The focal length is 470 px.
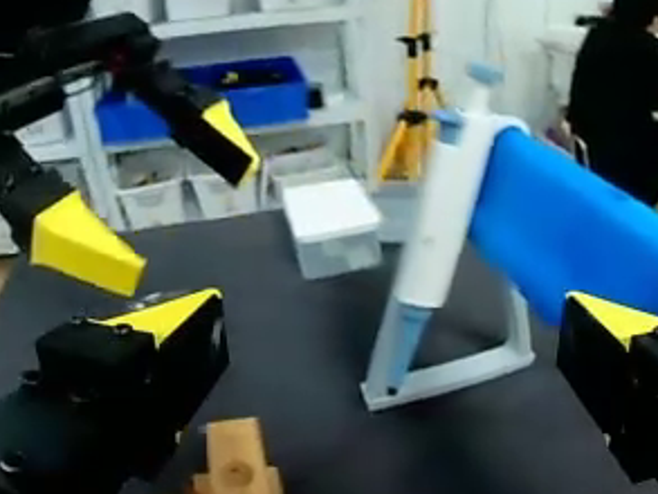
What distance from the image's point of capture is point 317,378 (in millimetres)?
452

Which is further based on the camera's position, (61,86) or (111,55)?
(111,55)

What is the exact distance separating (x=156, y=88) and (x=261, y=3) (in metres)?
1.603

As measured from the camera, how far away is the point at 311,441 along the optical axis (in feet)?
1.274

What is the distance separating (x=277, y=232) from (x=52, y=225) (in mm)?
552

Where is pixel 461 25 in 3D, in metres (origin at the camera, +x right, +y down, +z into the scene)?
(0.685, -1.144, 2.210)

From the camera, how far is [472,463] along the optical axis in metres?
0.349

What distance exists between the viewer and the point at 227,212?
2008 mm

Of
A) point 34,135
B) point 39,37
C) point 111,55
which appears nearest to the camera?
point 39,37

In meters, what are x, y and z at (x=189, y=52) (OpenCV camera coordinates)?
(-0.699, -0.896, 2.088)

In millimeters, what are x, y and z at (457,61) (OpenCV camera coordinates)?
(676, -974, 2310)

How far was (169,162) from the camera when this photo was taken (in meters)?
2.107

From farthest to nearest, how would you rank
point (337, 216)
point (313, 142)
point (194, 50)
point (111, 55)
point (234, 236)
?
point (313, 142), point (194, 50), point (234, 236), point (337, 216), point (111, 55)

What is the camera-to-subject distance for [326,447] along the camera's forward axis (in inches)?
15.05

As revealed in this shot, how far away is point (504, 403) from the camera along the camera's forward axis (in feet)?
1.297

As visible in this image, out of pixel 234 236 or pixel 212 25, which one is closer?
pixel 234 236

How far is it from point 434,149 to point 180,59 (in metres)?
2.184

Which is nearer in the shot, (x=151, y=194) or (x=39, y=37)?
(x=39, y=37)

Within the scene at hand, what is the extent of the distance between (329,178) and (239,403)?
1.749 metres

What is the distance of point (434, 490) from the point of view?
0.334 metres

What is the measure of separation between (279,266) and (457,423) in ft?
1.026

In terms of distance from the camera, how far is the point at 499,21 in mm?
2253

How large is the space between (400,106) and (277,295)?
2.024 m
